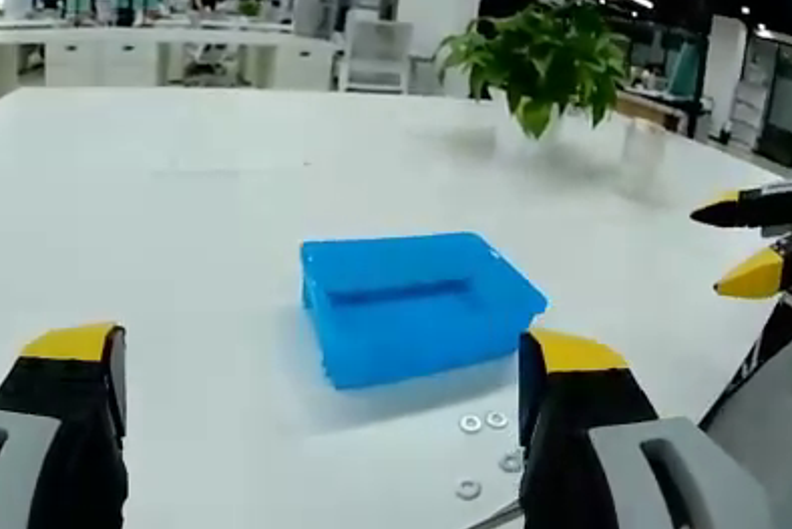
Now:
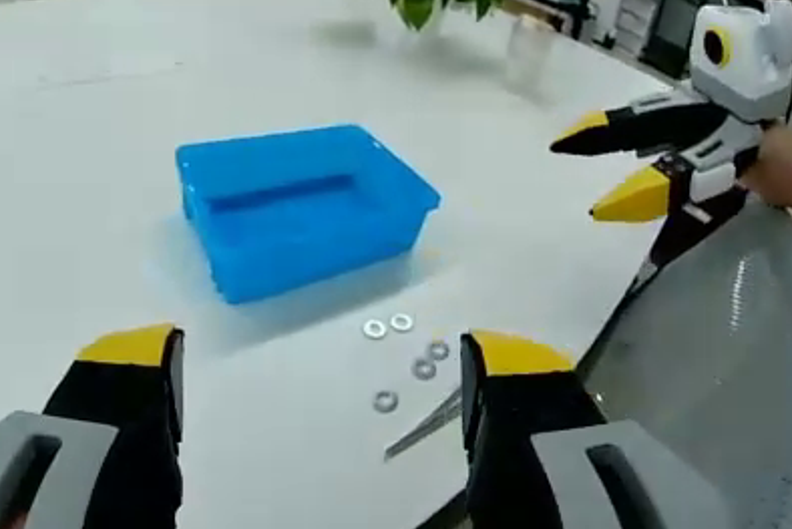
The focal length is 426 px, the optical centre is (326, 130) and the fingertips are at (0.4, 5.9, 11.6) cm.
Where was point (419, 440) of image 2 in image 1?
[494, 527]
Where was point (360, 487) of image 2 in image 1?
out of view
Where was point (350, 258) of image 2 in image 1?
[456, 357]
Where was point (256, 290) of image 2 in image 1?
[363, 379]
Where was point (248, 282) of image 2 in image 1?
[356, 371]
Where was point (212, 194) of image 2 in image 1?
[333, 288]
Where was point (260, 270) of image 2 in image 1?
[370, 361]
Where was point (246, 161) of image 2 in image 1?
[367, 261]
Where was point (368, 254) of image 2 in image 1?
[473, 354]
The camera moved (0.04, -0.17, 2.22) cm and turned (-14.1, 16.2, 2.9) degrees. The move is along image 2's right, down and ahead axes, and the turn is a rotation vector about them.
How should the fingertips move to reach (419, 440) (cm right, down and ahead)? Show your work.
Same point in image 1: (494, 527)
Lens distortion: too large to triangulate
Depth by eye ≈ 18.1 cm
Right of the camera ≈ 5.0 cm
Down from the camera ≈ 16.8 cm
From the fingertips = (right, down, depth) - fingertips = (5.0, 16.8, 18.1) - (0.4, 5.9, 11.6) = (4.6, 10.9, 6.5) cm
If I closed now, would that point be between the fingertips? no
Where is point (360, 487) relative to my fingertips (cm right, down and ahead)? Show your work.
Same point in image 1: out of view, so can't triangulate
Depth by eye ≈ 15.4 cm
Right of the camera ≈ 1.7 cm
Down from the camera ≈ 17.6 cm
From the fingertips = (right, down, depth) - fingertips = (1.7, 17.6, 15.4) - (0.4, 5.9, 11.6) = (1.3, 11.7, 3.8) cm
If I closed now, would that point be between the fingertips? no
